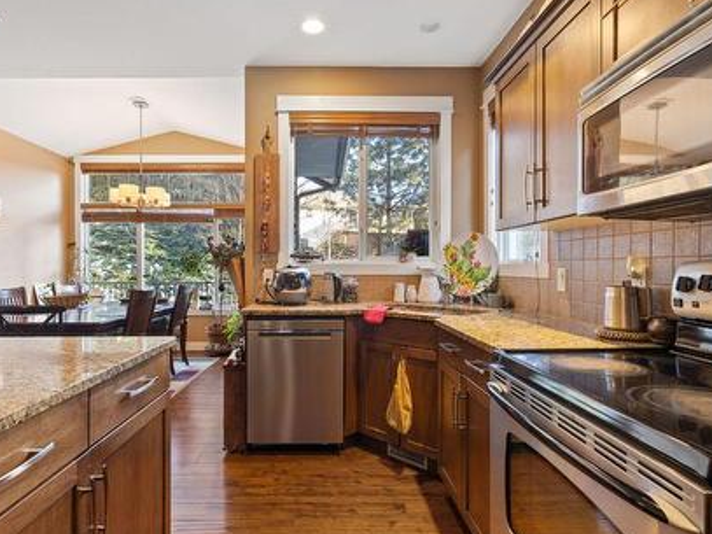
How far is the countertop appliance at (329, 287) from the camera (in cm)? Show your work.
Edge pixels: (330, 272), (330, 302)
True size: about 21.0 cm
Size in the image = 302 - 272 = 30 px
Focal length: about 460 px
Depth = focal length * true size / size in the image = 460 * 21.0 / 30 = 322.0 cm
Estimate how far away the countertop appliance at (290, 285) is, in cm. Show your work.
Edge pixels: (263, 285), (311, 285)
True size: about 31.1 cm
Size in the image = 311 - 263 = 48 px
Depth = focal length * true size / size in the image = 460 * 31.1 / 48 = 298.0 cm
